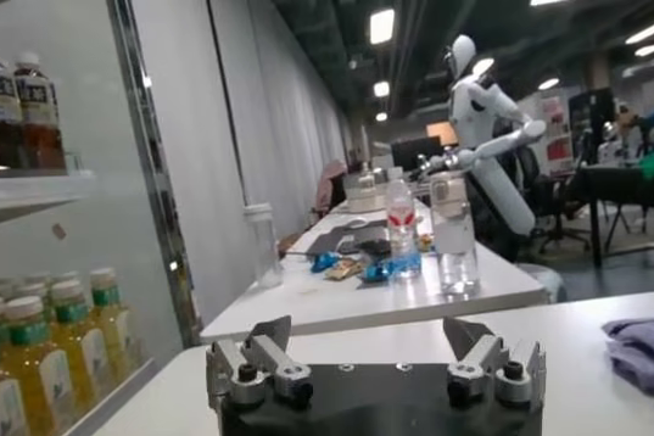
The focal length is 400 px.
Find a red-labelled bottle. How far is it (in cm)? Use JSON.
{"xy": [34, 84], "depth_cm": 62.2}
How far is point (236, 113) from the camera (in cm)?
327.9
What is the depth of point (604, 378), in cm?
38.2
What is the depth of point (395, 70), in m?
6.945
